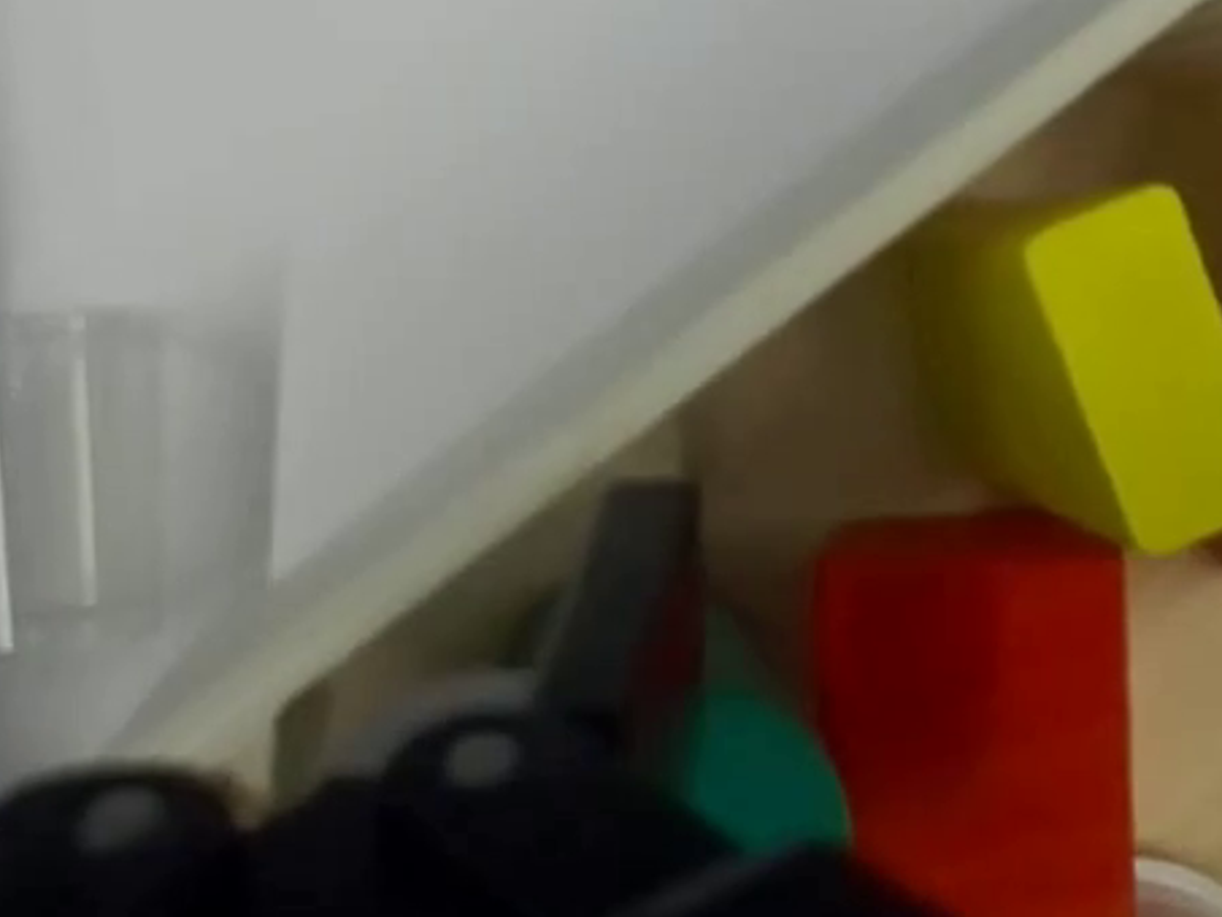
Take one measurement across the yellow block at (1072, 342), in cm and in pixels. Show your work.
True size ≈ 3.2 cm
Edge pixels: (1025, 207), (1145, 549)
Size in pixels = √((1145 − 1025)² + (549 − 207)²) = 362 px
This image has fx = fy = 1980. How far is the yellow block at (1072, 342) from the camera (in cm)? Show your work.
Distance = focal length × true size ÷ size in pixels = 1980 × 3.2 ÷ 362 = 17.5 cm
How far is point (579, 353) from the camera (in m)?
0.219
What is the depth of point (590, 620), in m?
0.132
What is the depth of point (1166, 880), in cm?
23.2
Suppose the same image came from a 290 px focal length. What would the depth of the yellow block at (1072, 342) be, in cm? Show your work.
Distance = focal length × true size ÷ size in pixels = 290 × 3.2 ÷ 362 = 2.6 cm
